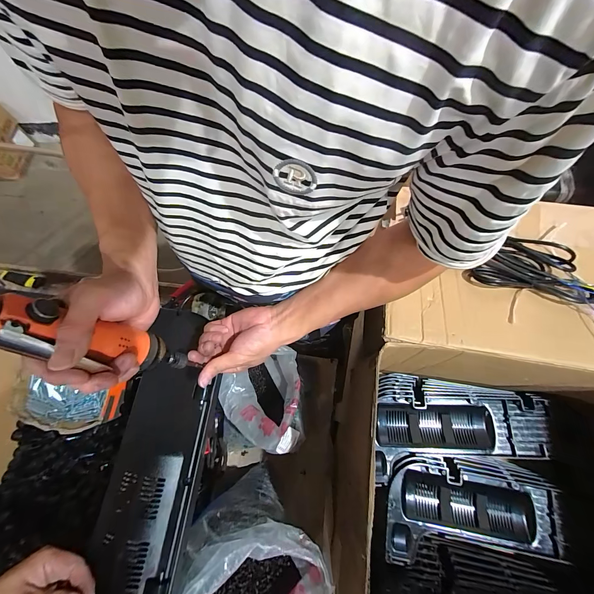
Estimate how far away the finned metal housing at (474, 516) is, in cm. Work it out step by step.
Opposite edges: (387, 509), (560, 509)
Actual size ≈ 34.4 cm
Apparent size = 560 - 387 = 173 px
Focal length ≈ 280 px
Distance = focal length × actual size / apparent size = 280 × 34.4 / 173 = 55.7 cm
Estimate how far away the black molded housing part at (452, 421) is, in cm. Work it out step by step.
Opposite edges: (376, 409), (549, 426)
Actual size ≈ 38.2 cm
Apparent size = √((549 - 376)² + (426 - 409)²) = 174 px
Distance = focal length × actual size / apparent size = 280 × 38.2 / 174 = 61.5 cm
